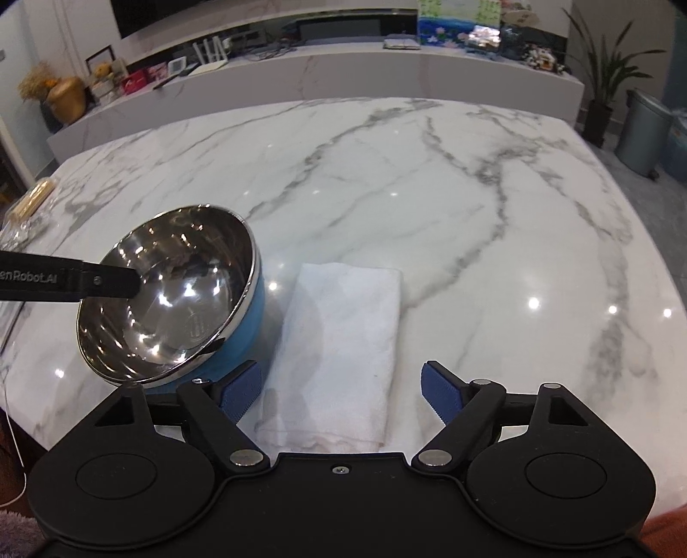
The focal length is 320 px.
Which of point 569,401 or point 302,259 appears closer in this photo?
point 569,401

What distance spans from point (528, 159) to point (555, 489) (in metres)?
0.415

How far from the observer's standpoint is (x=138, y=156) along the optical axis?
461 mm

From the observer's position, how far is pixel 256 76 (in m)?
1.234

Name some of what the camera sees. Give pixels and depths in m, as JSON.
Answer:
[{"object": "folded white cloth", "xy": [340, 348], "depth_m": 0.204}, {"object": "long marble counter", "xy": [343, 73], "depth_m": 1.196}, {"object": "bowl", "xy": [171, 297], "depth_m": 0.203}]

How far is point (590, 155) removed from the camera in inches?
13.84

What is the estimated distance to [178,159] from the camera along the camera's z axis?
41.8cm

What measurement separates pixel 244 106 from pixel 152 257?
58.92 inches

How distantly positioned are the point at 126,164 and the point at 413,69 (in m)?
1.216

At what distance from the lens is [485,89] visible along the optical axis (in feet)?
3.694

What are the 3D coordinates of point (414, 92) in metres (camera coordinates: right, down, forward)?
(0.321, -0.882, 1.215)

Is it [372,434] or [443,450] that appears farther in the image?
[372,434]

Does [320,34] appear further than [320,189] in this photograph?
Yes

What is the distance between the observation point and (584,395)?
6.70 inches

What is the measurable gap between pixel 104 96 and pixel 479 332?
2.425 meters

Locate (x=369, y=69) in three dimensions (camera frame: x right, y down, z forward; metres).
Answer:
(0.121, -0.963, 1.164)

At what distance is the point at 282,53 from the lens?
4.049 feet

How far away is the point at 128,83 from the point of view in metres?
1.371
